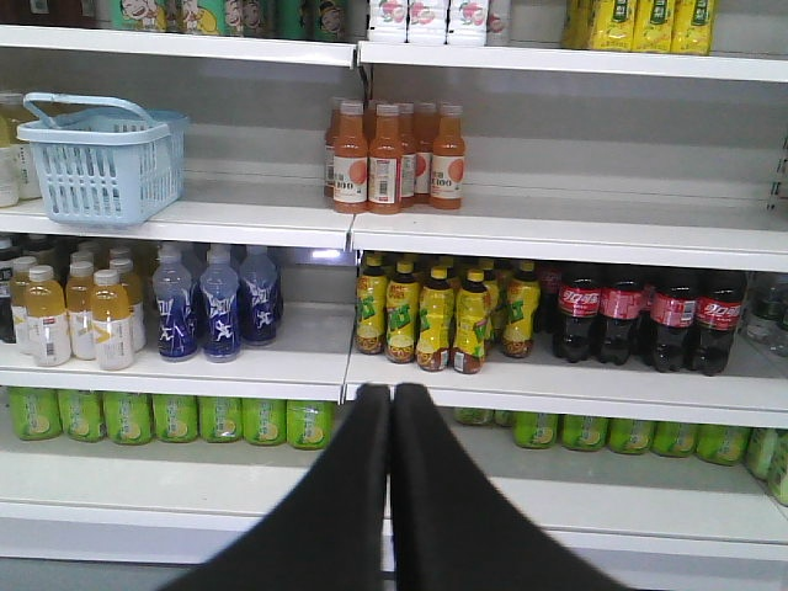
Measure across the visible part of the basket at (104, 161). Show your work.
Physical size ≈ 25.4 cm
Opposite edges: (33, 156), (183, 167)
Size in the image = √((183 - 33)² + (167 - 156)²) = 150 px
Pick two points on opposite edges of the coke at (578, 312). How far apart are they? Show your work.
Physical size ≈ 6.2 cm
Opposite edges: (560, 310), (596, 315)
Size in the image = √((596 - 560)² + (315 - 310)²) = 36 px
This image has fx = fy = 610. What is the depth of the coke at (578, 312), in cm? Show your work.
Depth = focal length × physical size / size in the image = 610 × 6.2 / 36 = 105.1 cm
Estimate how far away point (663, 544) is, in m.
1.154
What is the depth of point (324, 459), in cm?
8.7
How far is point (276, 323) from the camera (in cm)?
129.8
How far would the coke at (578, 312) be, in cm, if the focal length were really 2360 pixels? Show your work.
Depth = focal length × physical size / size in the image = 2360 × 6.2 / 36 = 406.4 cm
